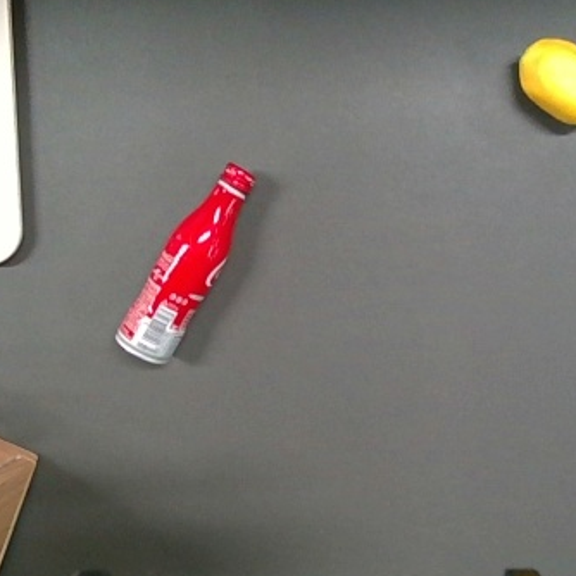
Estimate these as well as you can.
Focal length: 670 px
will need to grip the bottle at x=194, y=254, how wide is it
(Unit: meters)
0.051 m.
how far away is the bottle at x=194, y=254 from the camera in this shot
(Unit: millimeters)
570 mm.
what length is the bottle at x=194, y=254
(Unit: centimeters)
18.7 cm.
